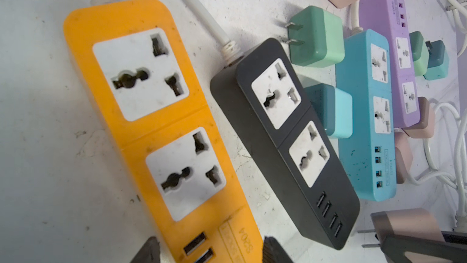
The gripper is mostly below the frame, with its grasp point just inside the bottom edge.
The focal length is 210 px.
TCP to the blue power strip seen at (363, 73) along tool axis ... 14.1 cm
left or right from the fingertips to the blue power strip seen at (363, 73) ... right
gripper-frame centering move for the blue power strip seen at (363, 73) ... 14.8 cm right and 4.6 cm up
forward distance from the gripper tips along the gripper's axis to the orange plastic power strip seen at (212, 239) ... 1.2 cm
